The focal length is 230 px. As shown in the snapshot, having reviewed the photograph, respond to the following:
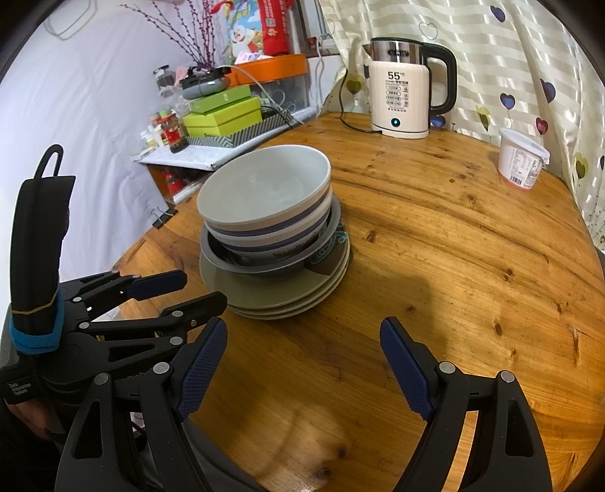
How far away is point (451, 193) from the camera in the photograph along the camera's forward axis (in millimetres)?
287

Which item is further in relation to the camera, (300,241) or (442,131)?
(442,131)

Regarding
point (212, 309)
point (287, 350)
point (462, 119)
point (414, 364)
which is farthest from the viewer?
point (462, 119)

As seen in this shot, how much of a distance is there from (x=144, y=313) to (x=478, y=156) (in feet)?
2.168

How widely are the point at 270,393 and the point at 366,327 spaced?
0.097 meters

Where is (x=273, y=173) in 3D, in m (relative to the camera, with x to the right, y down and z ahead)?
(-0.027, -0.079, 0.210)

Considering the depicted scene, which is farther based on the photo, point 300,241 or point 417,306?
point 417,306

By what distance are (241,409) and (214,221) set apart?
148 mm

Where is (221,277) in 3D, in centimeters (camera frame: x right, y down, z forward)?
(-7.5, 1.9, 20.6)

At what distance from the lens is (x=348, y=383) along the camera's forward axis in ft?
0.518

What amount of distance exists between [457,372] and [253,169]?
0.725ft

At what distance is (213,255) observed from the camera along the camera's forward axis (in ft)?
0.596

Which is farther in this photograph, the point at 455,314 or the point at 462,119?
the point at 462,119

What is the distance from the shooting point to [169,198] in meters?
1.004

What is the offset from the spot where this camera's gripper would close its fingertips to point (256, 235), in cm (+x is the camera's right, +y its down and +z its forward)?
(-3.2, -5.1, 2.5)

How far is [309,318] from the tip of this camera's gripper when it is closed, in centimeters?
7.5

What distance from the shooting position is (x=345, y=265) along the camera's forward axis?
0.697 feet

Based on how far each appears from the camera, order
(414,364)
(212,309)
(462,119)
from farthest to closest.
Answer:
(462,119), (212,309), (414,364)

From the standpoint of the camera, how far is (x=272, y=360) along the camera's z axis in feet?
0.593

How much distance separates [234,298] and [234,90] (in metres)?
0.597

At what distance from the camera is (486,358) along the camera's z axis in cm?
13.9

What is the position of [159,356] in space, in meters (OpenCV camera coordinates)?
(-0.069, 0.048, 0.090)

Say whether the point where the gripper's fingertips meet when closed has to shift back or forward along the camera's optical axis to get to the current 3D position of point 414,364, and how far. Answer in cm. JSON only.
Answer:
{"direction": "back", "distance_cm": 5.5}

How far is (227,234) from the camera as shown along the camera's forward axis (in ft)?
0.518

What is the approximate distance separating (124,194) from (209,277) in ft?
3.549

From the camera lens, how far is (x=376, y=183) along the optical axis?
0.324m

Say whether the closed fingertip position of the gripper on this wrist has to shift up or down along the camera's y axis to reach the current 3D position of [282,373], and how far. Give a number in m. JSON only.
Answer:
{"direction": "down", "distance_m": 0.058}
